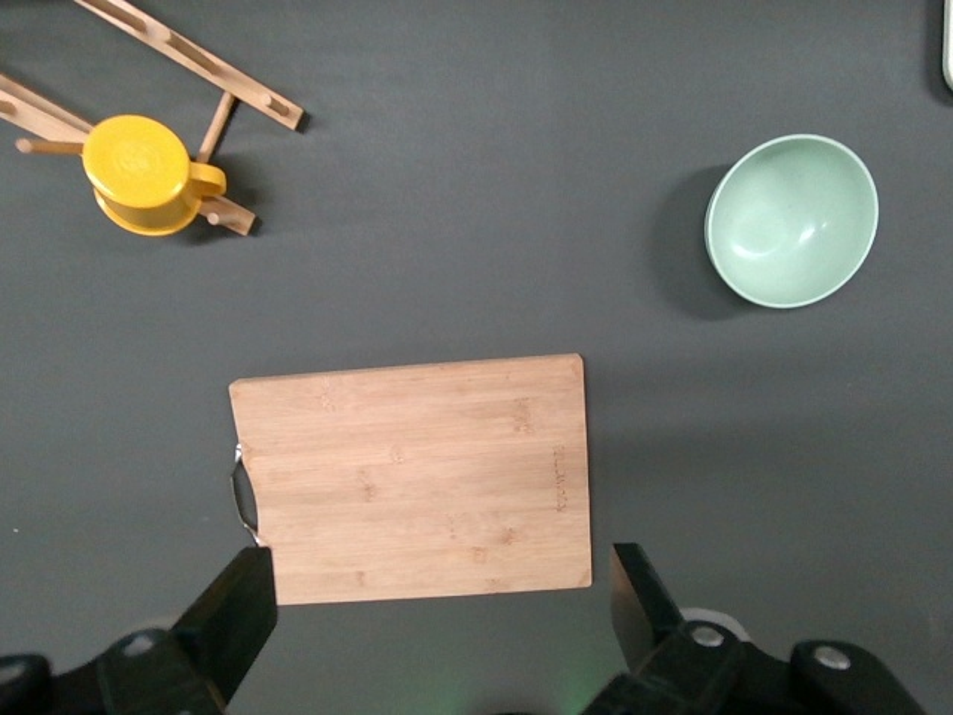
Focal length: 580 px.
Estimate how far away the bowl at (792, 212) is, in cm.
47.4
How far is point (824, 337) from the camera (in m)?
0.531
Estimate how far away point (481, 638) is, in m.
0.609
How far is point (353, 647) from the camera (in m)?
0.614
